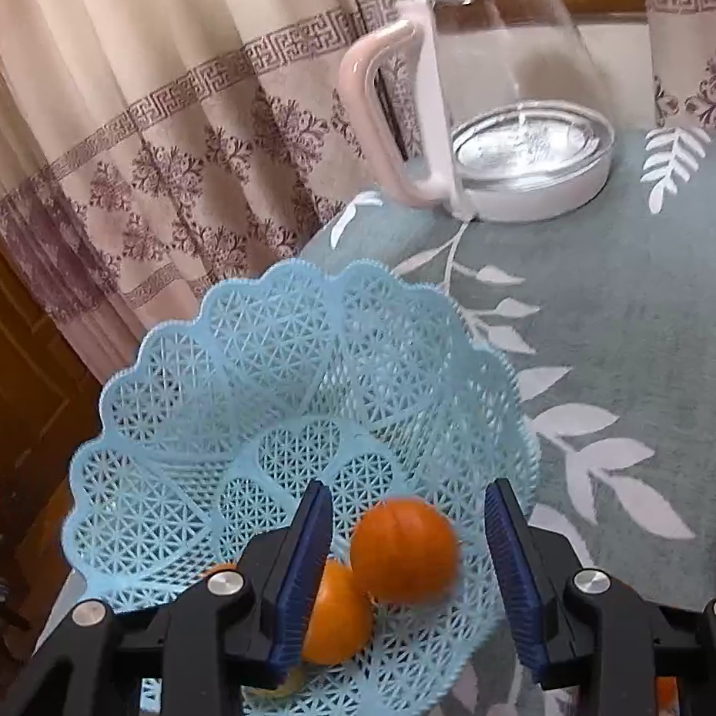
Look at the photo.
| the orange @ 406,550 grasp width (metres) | 0.037 |
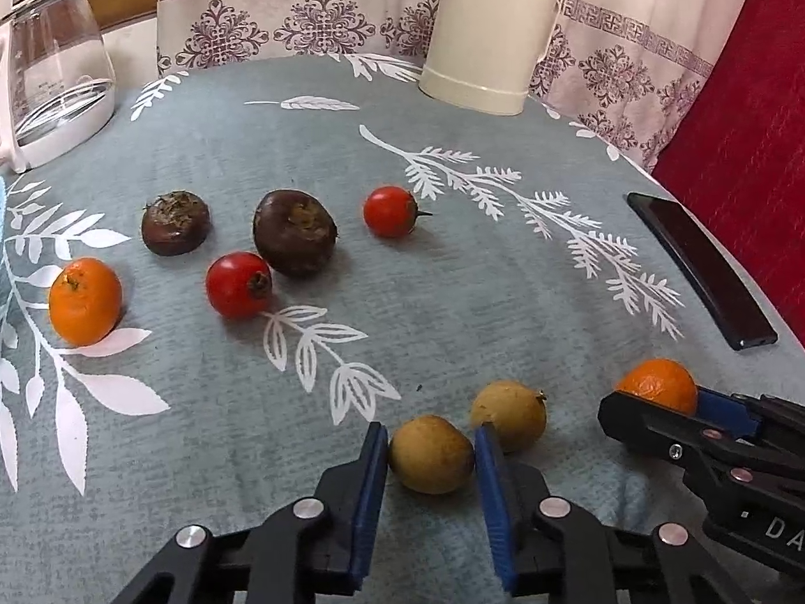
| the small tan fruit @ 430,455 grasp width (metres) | 0.027 |
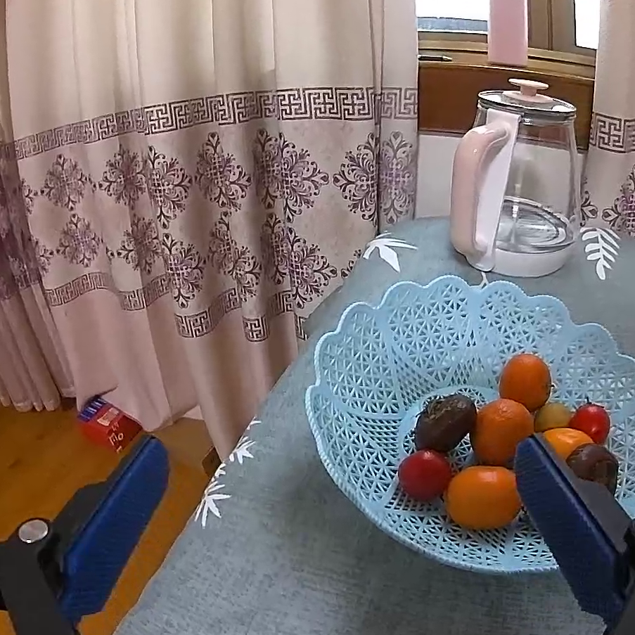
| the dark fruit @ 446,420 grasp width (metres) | 0.033 |
